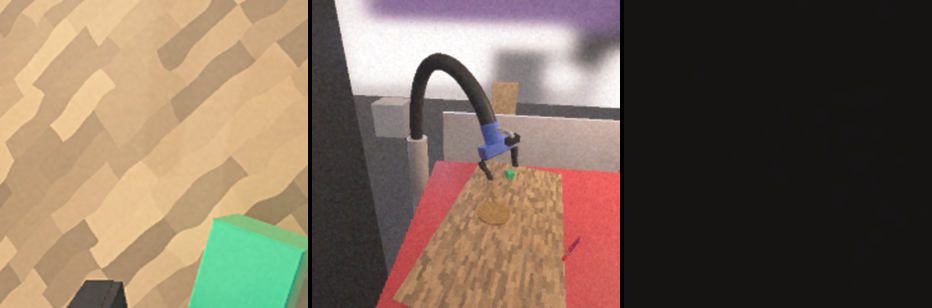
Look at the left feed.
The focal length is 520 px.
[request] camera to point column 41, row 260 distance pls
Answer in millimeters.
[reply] 175 millimeters.
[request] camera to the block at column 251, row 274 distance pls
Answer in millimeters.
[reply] 121 millimeters.
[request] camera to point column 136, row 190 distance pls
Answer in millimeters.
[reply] 161 millimeters.
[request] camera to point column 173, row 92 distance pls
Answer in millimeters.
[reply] 158 millimeters.
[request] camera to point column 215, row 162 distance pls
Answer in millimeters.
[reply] 151 millimeters.
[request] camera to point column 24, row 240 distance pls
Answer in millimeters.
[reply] 178 millimeters.
